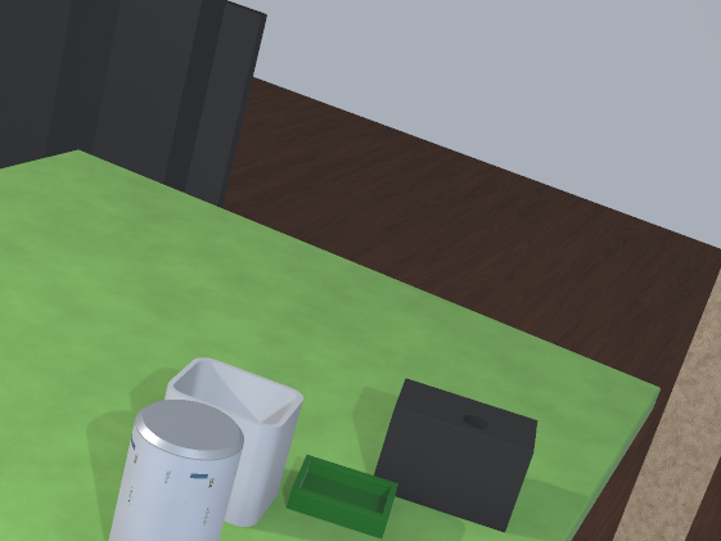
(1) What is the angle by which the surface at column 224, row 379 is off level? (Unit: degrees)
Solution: Around 90 degrees.
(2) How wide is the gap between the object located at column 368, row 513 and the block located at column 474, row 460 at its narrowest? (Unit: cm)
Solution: Around 1.1 cm.
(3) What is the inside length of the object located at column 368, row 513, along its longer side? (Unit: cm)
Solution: Around 6.8 cm.
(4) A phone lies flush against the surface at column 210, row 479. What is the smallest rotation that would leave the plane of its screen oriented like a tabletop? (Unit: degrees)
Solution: Around 90 degrees.
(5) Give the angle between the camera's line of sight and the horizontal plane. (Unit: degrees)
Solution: Around 20 degrees.
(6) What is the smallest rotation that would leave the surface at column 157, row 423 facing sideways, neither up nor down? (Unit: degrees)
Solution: Around 90 degrees.
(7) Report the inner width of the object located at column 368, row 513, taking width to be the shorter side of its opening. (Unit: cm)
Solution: Around 4.9 cm.
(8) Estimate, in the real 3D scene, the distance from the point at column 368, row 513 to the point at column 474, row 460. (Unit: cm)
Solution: Around 10.4 cm.
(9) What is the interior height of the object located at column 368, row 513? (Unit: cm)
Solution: Around 1.3 cm.
